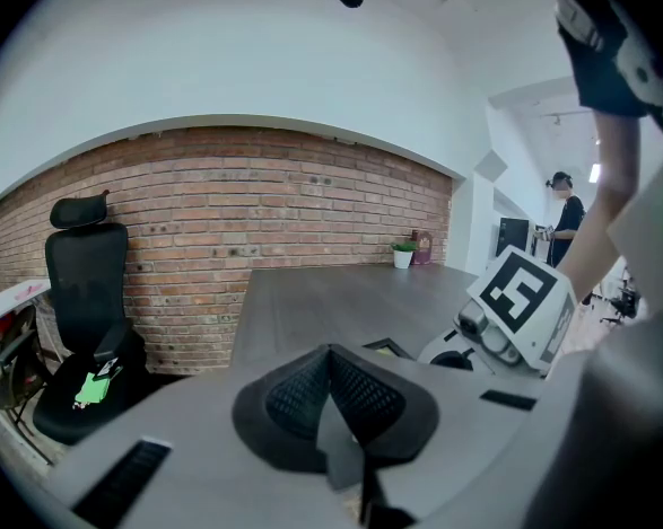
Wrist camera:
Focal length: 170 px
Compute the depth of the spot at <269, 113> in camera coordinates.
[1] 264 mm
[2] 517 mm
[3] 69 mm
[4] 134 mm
[2]
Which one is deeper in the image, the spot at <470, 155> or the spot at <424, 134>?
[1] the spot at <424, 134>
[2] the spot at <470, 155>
[2]
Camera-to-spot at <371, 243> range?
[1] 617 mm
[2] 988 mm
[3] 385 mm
[2]
